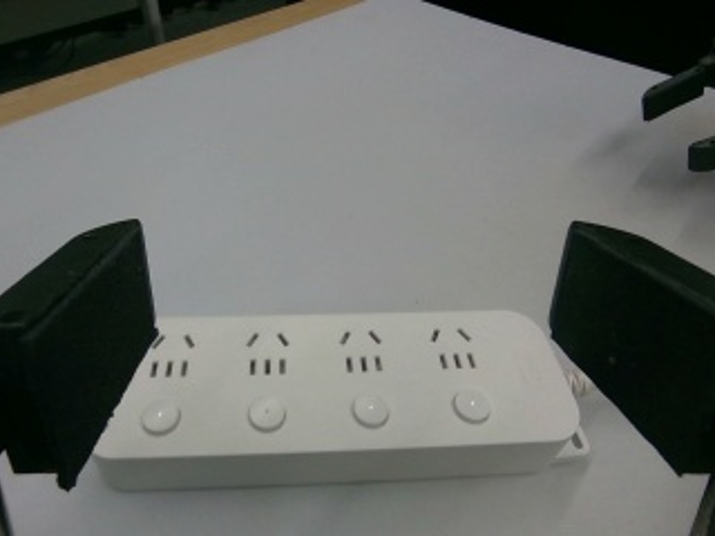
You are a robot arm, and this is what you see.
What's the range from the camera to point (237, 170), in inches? 14.3 inches
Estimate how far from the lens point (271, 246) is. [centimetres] 30.7 centimetres
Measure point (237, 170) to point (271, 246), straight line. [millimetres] 90 millimetres
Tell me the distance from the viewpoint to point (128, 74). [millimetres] 470 millimetres
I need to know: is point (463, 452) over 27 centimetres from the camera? no
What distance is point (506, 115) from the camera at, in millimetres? 457 millimetres
